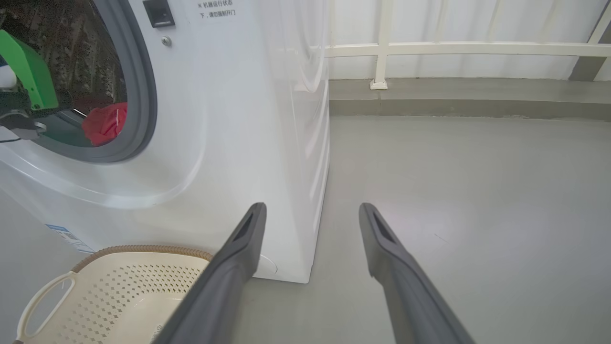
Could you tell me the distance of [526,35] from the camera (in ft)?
2.913

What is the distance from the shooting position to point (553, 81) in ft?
3.262

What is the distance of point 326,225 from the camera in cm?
60.7

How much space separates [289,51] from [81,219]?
507mm

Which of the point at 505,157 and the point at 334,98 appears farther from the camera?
the point at 334,98

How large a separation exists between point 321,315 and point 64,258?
0.704m

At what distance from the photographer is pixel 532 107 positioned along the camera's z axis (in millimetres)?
884

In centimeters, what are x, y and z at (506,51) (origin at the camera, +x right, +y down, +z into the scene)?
(81.6, -55.9, 90.0)

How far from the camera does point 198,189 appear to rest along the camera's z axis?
319 mm

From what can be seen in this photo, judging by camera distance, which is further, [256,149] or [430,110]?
[430,110]

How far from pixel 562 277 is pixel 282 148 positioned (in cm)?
63.6

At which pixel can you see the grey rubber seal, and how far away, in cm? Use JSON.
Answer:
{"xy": [143, 96], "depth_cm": 25.3}

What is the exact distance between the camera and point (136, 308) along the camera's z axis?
48.5cm

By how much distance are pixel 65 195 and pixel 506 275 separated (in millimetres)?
860

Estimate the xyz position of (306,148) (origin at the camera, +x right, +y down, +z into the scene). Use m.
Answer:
(0.002, -0.063, 0.352)

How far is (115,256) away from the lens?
0.432 metres

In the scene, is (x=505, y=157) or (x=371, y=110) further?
(x=371, y=110)

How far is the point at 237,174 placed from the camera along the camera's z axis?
0.286 meters
